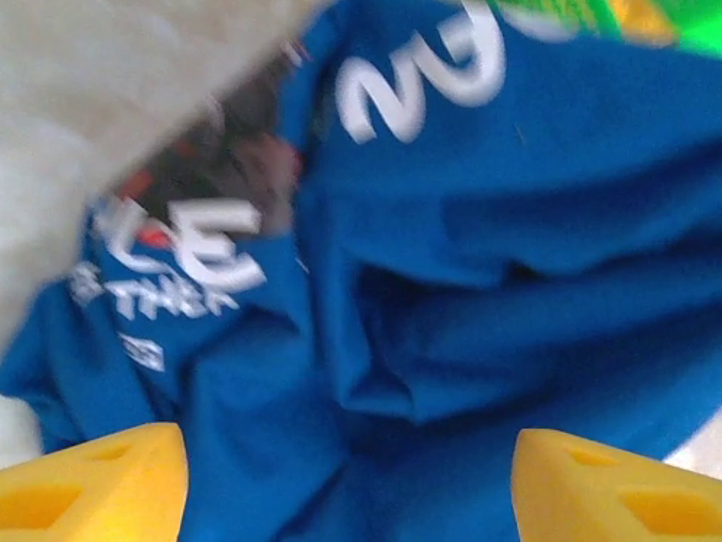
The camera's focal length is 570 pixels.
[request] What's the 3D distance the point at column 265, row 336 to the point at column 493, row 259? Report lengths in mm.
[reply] Approximately 87 millimeters.
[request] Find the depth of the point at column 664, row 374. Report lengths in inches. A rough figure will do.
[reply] Approximately 8 inches.
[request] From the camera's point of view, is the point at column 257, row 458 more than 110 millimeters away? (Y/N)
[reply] Y.
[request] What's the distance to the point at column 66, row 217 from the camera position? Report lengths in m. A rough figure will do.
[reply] Approximately 0.26 meters.
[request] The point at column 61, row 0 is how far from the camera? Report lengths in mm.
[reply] Approximately 276 millimeters.
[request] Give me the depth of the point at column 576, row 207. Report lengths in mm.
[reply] Approximately 187 millimeters.
